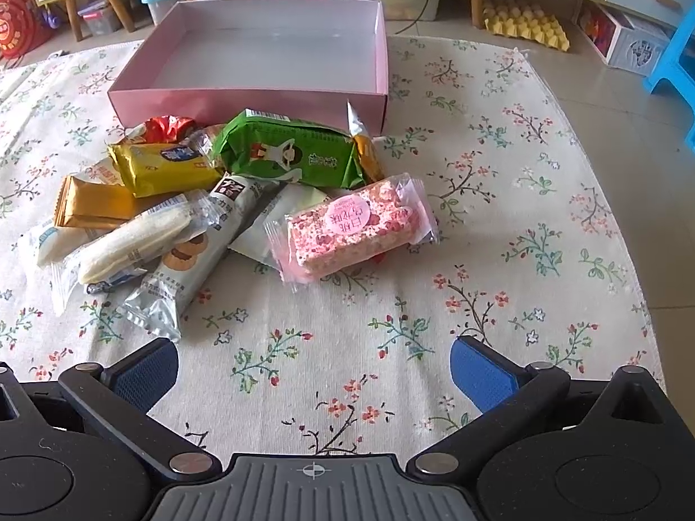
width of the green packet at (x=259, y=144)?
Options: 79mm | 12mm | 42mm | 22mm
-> 42mm
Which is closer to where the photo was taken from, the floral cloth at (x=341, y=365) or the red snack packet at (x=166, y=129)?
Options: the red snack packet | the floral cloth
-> the floral cloth
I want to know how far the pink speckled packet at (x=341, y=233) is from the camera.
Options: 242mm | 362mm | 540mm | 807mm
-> 242mm
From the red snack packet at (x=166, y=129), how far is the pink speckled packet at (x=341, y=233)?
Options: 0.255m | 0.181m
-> 0.181m
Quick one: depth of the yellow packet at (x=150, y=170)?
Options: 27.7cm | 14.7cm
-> 27.7cm
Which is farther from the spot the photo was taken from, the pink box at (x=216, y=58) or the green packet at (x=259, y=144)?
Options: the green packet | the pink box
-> the pink box
